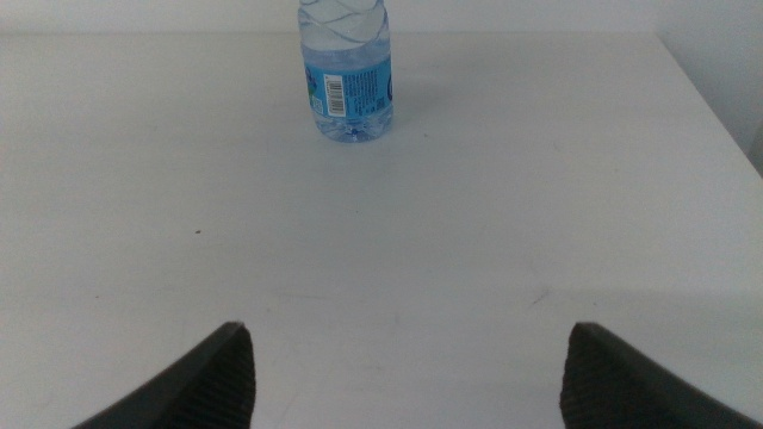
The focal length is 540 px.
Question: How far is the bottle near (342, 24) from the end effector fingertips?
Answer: 11.7 inches

